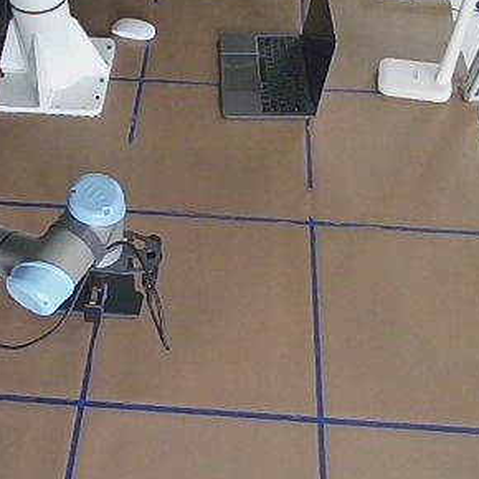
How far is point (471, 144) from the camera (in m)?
1.36
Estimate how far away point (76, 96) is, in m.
1.44
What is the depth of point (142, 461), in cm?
96.9
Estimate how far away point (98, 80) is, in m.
1.46
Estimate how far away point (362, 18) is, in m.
1.63
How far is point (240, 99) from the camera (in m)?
1.43
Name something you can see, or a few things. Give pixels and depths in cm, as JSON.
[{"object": "grey open laptop", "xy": [273, 76], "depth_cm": 147.4}, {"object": "black mouse pad", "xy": [104, 294], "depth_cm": 99.3}, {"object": "white computer mouse", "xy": [134, 28], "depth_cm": 156.1}, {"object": "white desk lamp", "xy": [405, 78], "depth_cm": 145.4}]
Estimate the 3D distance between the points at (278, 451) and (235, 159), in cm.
62.6
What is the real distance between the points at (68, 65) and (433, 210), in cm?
87.1
